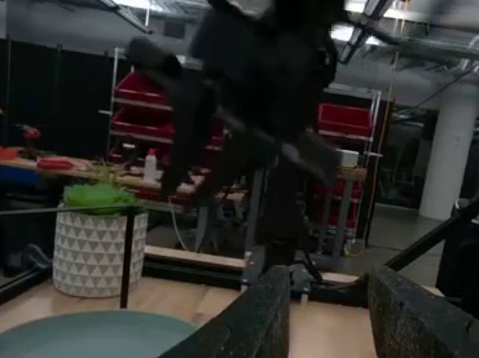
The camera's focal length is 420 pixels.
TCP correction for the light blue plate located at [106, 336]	left: 200 mm, then down: 198 mm
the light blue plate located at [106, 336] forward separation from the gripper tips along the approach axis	250 mm
